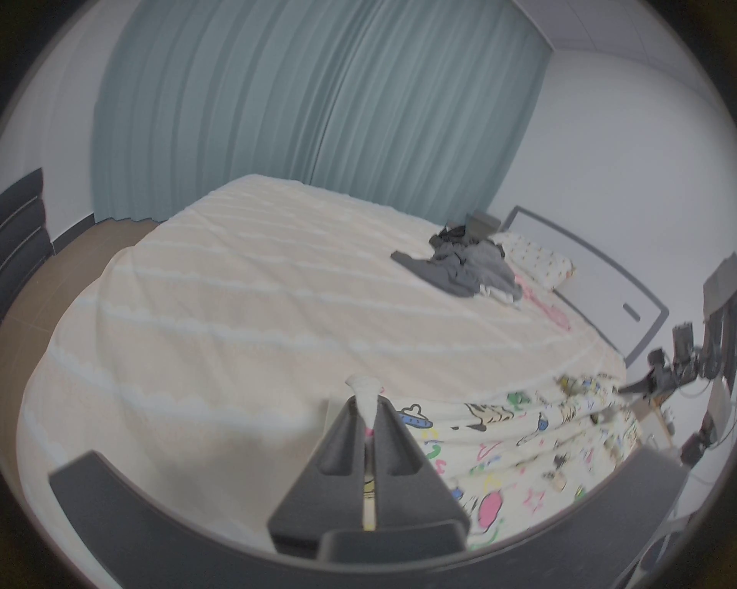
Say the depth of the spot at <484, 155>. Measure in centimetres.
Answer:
136.6 centimetres.
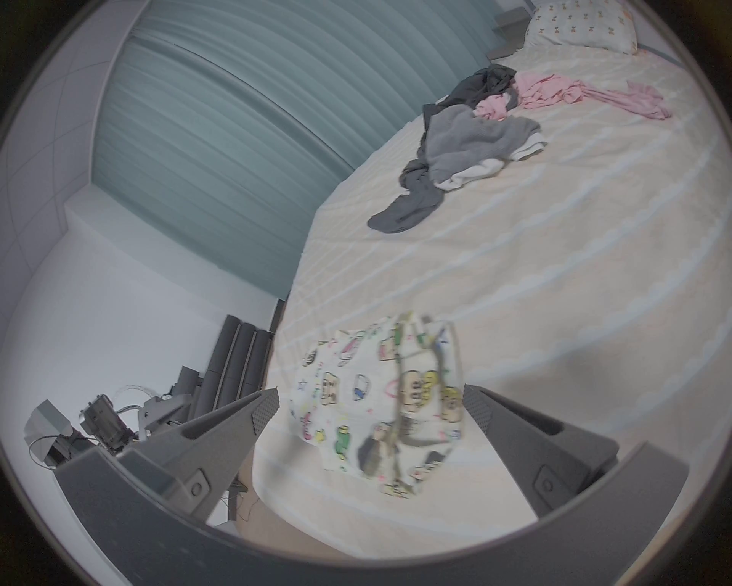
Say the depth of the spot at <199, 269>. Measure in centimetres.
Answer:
165.2 centimetres.
